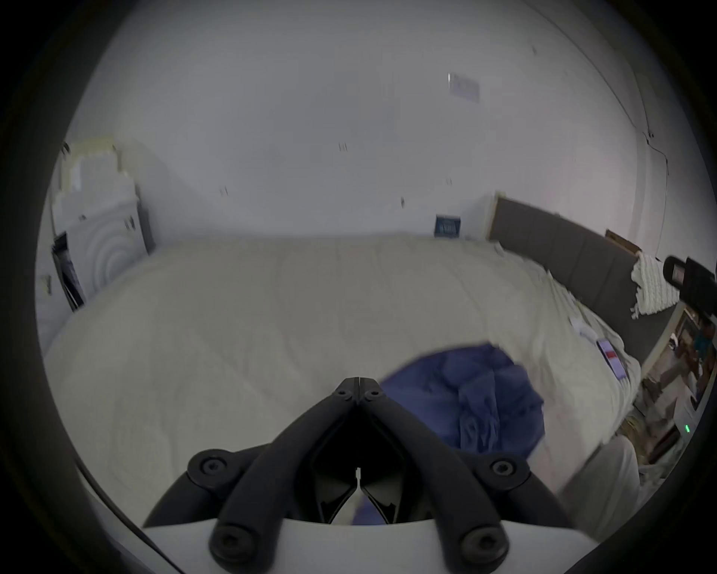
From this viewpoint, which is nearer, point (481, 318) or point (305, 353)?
point (305, 353)

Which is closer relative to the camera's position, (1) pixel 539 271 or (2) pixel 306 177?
(1) pixel 539 271

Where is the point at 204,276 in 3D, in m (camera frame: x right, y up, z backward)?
(-0.519, 0.037, -0.586)

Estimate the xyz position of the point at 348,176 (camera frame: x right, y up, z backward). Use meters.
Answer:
(-0.054, 0.570, -0.987)

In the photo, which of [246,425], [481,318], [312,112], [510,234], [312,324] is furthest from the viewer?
[510,234]

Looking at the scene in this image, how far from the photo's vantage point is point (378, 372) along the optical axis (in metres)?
0.351

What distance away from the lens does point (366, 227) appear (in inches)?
44.73

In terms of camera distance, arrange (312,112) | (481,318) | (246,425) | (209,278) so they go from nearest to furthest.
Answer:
(246,425) < (481,318) < (209,278) < (312,112)

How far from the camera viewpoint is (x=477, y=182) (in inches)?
41.63

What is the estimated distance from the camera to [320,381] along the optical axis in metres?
0.326

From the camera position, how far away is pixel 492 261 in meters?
0.827

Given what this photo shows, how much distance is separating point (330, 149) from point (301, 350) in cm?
96.3

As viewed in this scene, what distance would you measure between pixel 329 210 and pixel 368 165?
1.022ft

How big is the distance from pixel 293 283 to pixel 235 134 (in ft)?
3.001

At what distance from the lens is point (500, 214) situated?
1019 mm

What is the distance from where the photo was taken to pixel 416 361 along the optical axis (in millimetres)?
370

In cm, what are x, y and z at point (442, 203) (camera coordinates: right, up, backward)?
(48.6, 49.3, -111.1)

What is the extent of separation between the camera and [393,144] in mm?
924

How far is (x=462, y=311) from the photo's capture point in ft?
1.692

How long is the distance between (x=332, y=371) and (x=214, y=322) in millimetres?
300

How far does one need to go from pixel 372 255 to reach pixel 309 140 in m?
0.678

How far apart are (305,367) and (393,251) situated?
2.061ft

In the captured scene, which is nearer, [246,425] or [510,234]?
[246,425]
